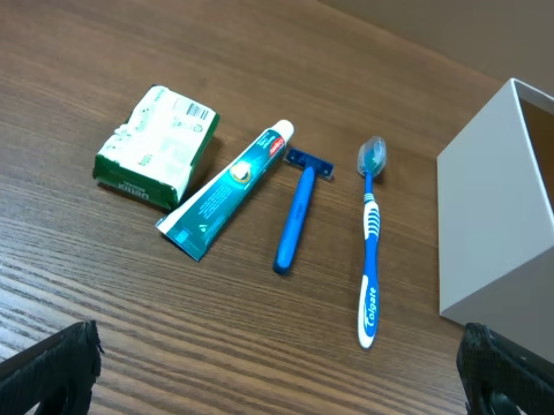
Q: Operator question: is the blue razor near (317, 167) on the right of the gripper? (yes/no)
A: Yes.
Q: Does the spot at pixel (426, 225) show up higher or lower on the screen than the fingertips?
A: Higher.
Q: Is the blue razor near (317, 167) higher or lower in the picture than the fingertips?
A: Higher.
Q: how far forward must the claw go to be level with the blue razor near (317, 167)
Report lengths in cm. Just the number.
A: 22.4
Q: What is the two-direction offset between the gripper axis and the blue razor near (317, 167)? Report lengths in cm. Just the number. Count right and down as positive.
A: [3.0, 3.4]
